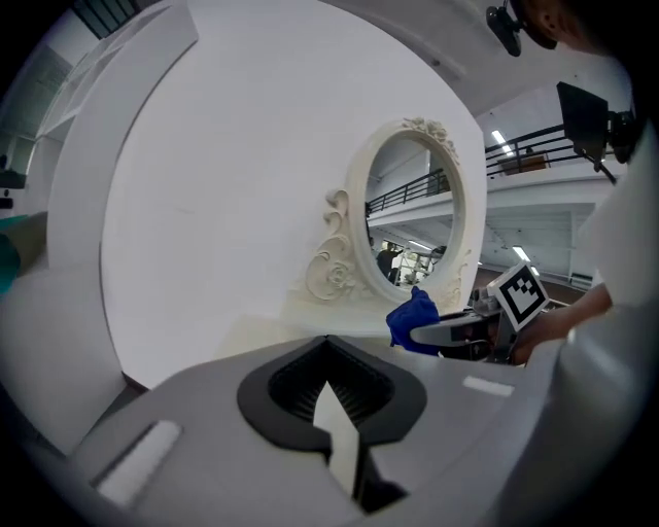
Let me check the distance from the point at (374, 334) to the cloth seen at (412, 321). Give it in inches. 6.3 inches.
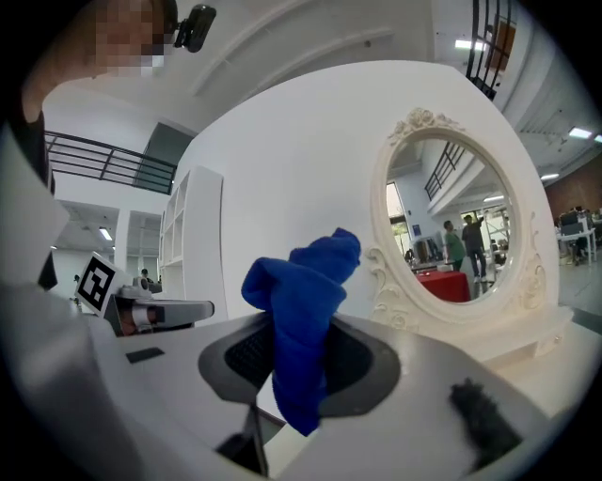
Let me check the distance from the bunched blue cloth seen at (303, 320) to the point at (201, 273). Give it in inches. 35.3 inches.
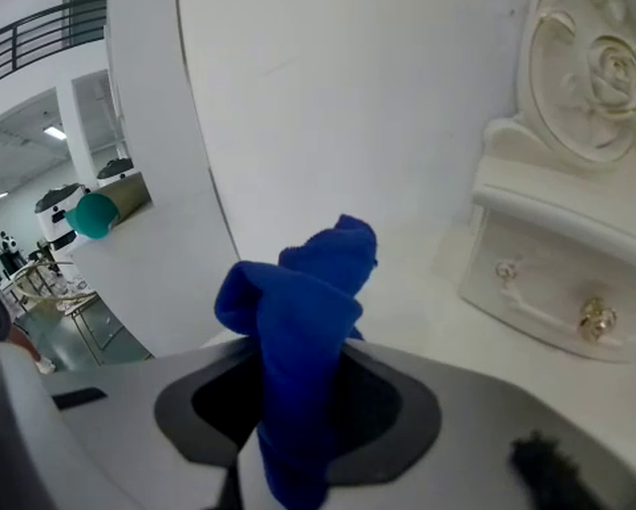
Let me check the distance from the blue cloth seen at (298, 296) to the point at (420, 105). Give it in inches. 10.2 inches.
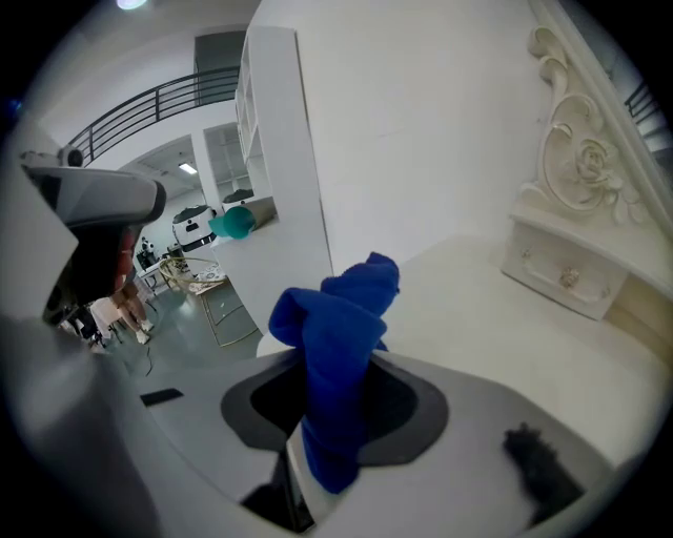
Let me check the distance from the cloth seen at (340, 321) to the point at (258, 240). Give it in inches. 31.1 inches.
